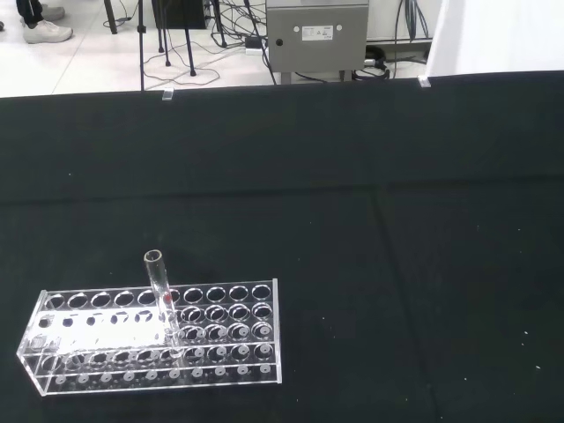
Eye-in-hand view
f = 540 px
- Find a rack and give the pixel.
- (159, 338)
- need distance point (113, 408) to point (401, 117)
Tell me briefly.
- About 664 mm.
